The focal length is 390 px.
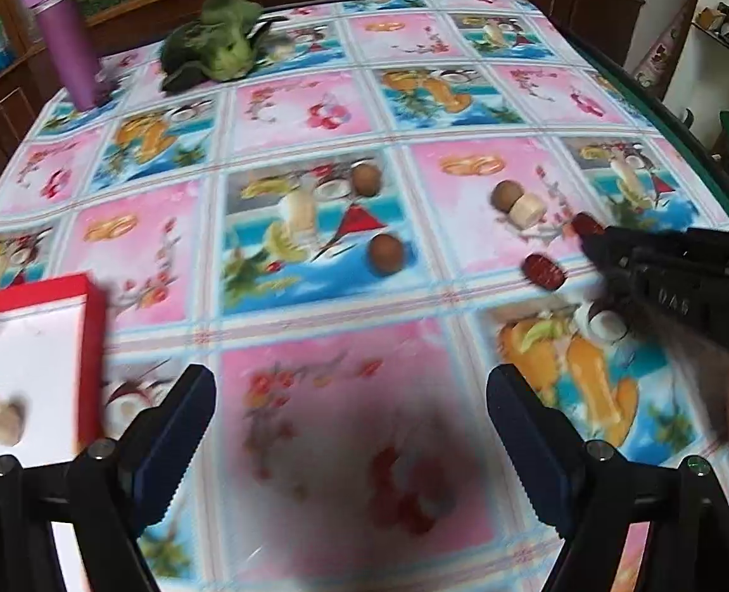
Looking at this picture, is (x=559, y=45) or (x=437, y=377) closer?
(x=437, y=377)

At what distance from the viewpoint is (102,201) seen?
27.3 centimetres

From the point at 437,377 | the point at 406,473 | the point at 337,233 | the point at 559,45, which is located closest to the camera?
the point at 406,473

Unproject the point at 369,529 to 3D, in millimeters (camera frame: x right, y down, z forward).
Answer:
(3, 108, 157)

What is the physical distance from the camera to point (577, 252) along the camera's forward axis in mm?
238

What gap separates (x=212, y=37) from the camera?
0.310 meters

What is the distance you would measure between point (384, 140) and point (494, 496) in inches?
10.39

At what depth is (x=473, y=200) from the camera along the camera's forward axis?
0.860ft

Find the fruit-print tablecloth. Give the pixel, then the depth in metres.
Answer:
[329,154], 0.288 metres

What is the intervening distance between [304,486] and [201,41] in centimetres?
39.5

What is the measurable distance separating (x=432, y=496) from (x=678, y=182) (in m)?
0.364

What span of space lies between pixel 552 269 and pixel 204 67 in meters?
0.395

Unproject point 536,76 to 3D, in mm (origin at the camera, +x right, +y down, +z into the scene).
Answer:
(204, -250, 369)

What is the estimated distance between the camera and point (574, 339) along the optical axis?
0.205 metres

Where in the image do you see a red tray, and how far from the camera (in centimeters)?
(97, 311), 20.3 centimeters

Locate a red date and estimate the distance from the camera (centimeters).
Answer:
(586, 223), 25.0 centimeters

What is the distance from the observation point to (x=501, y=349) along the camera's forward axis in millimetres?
204

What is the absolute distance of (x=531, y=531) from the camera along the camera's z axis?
150 millimetres

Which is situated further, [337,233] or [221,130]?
[221,130]

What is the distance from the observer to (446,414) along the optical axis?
18.7cm
